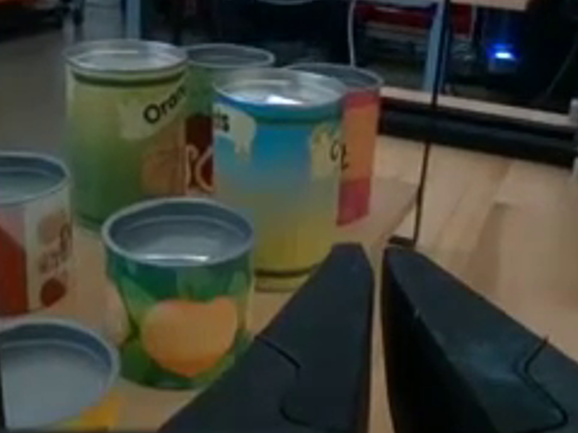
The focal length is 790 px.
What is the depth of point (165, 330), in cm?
33.5
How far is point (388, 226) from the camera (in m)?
0.492
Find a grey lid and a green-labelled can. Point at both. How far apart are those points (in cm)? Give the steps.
Grey lid: at (185, 231), depth ≈ 35.0 cm
Green-labelled can: at (126, 88), depth ≈ 41.6 cm
Gap across the image ≈ 8.1 cm
Depth gap = 41.6 − 35.0 = 6.6 cm
Distance = √(gap across the image² + depth gap²) = √(8.1² + 6.6²) = 10.4 cm
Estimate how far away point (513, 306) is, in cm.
48.2
